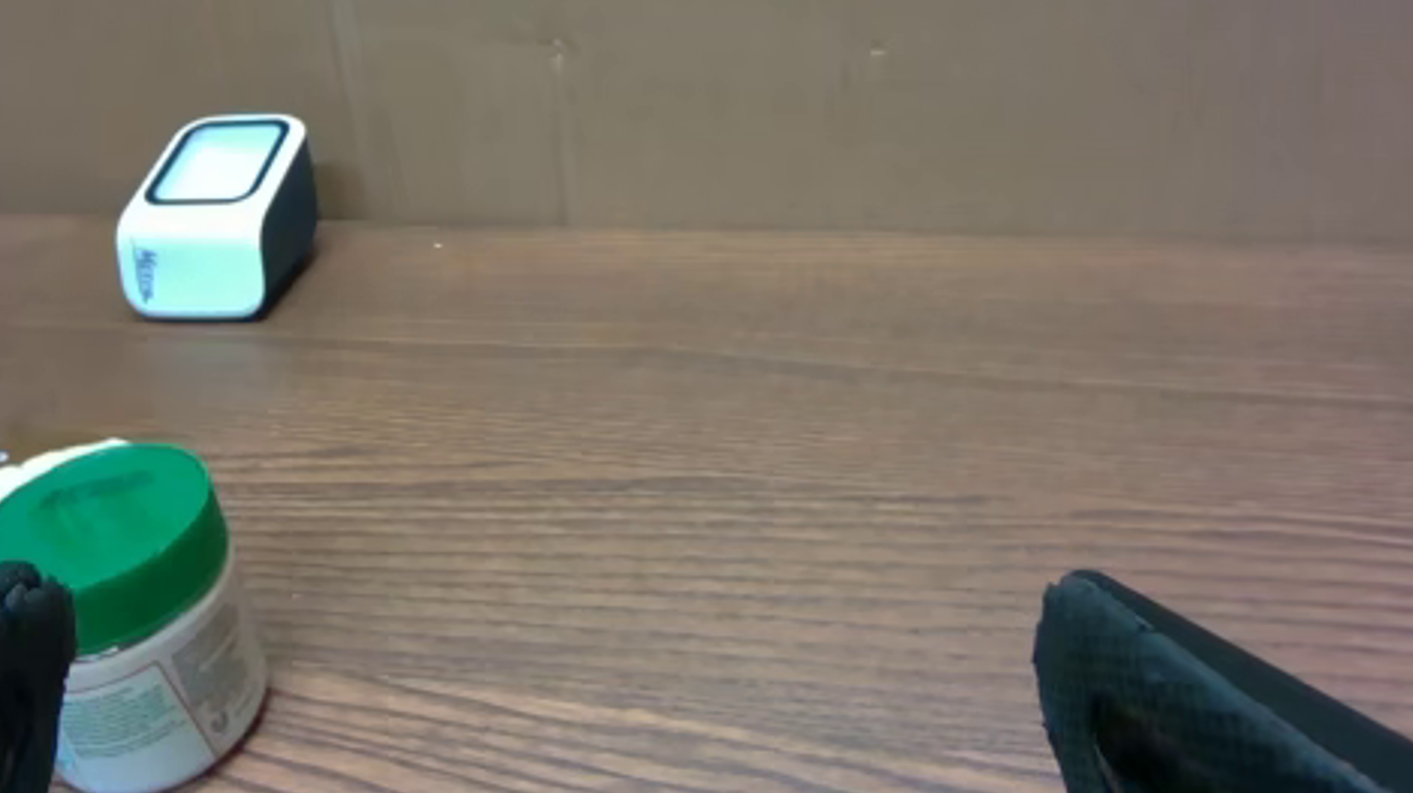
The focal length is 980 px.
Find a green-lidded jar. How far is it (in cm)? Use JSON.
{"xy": [115, 523], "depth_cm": 27.5}
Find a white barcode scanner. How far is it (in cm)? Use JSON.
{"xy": [224, 212], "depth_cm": 55.2}
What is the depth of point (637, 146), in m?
0.63
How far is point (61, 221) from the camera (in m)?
0.74
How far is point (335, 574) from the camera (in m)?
0.37
